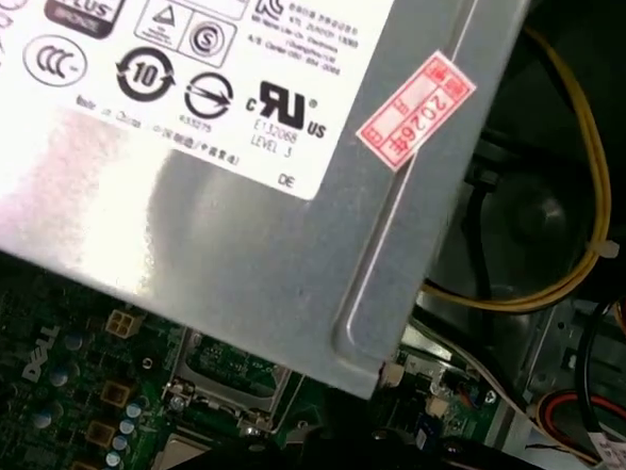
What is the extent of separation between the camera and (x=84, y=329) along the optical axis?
19.0 cm

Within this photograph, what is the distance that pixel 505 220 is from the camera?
20.6cm

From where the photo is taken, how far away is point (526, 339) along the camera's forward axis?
0.200 m

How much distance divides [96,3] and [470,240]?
18.5 cm

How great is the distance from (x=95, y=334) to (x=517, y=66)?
0.663 ft

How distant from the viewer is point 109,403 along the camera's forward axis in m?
0.182

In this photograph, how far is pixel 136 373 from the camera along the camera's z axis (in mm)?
189

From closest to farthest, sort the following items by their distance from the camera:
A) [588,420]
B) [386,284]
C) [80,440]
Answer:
[386,284]
[588,420]
[80,440]

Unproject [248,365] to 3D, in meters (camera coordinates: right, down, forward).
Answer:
(-0.029, 0.059, 0.190)

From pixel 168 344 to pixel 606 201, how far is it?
0.579ft

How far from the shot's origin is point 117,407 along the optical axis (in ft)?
0.603

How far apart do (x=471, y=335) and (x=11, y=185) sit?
19.4 cm

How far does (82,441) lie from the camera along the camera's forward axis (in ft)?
0.612

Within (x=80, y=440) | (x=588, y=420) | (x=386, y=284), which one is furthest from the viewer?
(x=80, y=440)

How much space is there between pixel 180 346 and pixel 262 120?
150 mm

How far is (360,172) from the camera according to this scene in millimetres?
52

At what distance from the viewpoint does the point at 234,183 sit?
52 millimetres

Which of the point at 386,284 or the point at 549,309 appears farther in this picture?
the point at 549,309

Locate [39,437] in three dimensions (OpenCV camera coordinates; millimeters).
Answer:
(-122, 90, 187)

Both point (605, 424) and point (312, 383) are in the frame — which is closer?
point (605, 424)

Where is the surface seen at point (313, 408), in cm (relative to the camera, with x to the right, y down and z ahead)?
(0.0, 7.9, 19.0)

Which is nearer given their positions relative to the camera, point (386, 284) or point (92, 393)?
point (386, 284)
